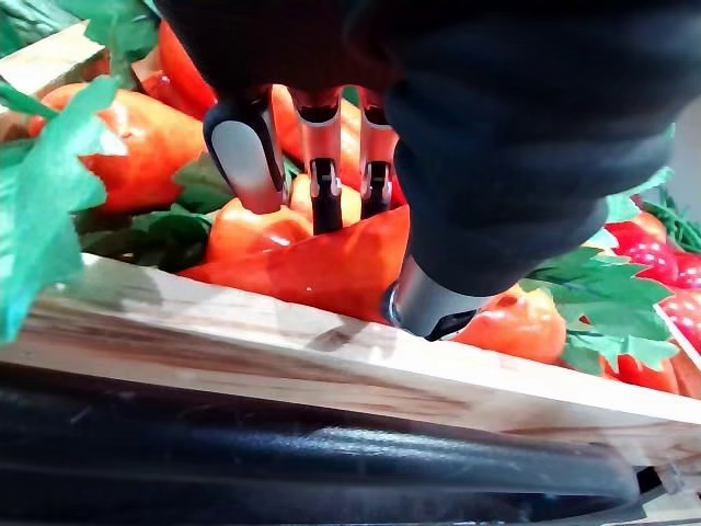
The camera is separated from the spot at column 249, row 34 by 6.7 centimetres.
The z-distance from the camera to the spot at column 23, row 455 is 8.6 centimetres.
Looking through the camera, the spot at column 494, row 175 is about 5.3 centimetres away.
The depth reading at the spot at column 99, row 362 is 10.0 centimetres.
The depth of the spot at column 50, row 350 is 9.5 centimetres.
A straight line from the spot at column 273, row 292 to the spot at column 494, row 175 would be 8.9 centimetres long.
